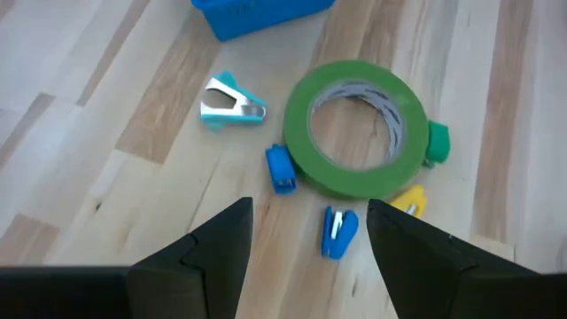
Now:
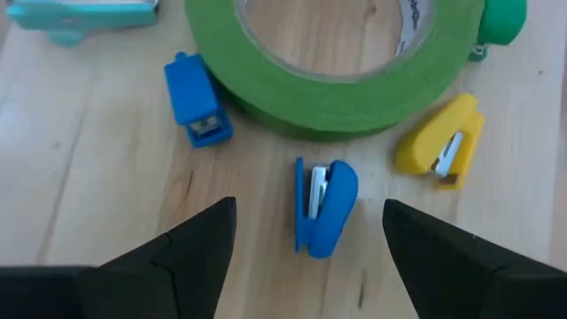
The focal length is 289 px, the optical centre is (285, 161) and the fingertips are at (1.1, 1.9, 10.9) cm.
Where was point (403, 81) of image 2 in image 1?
[385, 175]
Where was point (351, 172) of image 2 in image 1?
[355, 216]
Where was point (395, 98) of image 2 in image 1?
[381, 183]
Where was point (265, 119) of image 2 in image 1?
[313, 183]
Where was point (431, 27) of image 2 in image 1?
[404, 146]
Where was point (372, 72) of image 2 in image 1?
[372, 167]
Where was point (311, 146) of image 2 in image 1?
[335, 202]
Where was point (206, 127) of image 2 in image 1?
[284, 183]
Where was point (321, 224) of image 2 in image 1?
[337, 242]
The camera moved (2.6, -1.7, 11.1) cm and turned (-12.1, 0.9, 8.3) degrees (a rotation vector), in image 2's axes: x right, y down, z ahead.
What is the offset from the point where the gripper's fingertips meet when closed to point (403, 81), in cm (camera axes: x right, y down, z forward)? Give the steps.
Match in image 1: (385, 175)
Lens distortion: small
Without the rotation = (385, 175) rotated by (12.1, -0.9, -8.3) degrees = (378, 99)
Disparity in x = 378 - 403 = -25 px
Pixels from centre = 378 - 285 = 93 px
Depth = (focal length * move right - pixels from centre * move ahead) / disparity = (289 * 2.6 - 93 * 11.1) / (-25) = (751.4 - 1032.3) / (-25) = -280.9 / (-25) = 11.2 cm
Right of the camera = (x - centre x) * depth / focal length = (403 - 285) * 11.2 / 289 = 4.6 cm
Down from the camera = (y - centre y) * depth / focal length = (81 - 161) * 11.2 / 289 = -3.1 cm
Offset = (right, down, depth) - fingertips = (4.6, -3.1, 11.2) - (1.1, 1.9, 10.9) = (3.5, -5.0, 0.3) cm
Between the fingers? no
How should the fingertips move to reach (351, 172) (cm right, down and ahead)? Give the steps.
Match in image 1: (355, 216)
Lens distortion: small
Without the rotation = (355, 216) rotated by (12.1, -0.9, -8.3) degrees = (352, 144)
Disparity in y = 144 - 172 = -28 px
Pixels from centre = 144 - 161 = -17 px
Depth = (focal length * move down - pixels from centre * move ahead) / disparity = (289 * (-1.7) - (-17) * 11.1) / (-28) = (-491.3 - (-188.7)) / (-28) = -302.6 / (-28) = 10.8 cm
Right of the camera = (x - centre x) * depth / focal length = (351 - 285) * 10.8 / 289 = 2.5 cm
Down from the camera = (y - centre y) * depth / focal length = (172 - 161) * 10.8 / 289 = 0.4 cm
Offset = (right, down, depth) - fingertips = (2.5, 0.4, 10.8) - (1.1, 1.9, 10.9) = (1.4, -1.5, -0.1) cm
Between the fingers? maybe
